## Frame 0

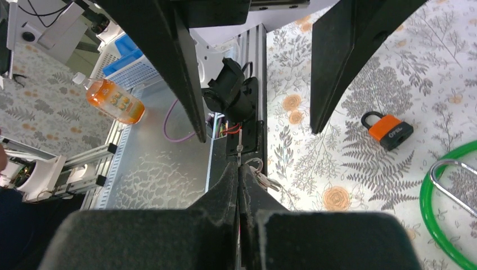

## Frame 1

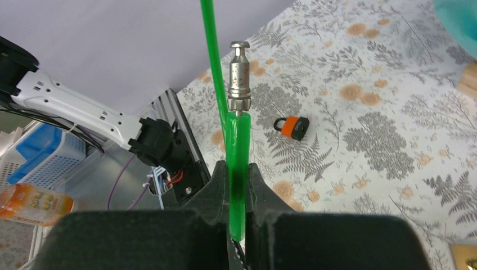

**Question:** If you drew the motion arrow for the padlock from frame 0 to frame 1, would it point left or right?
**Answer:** left

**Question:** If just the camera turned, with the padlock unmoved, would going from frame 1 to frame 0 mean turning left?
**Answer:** yes

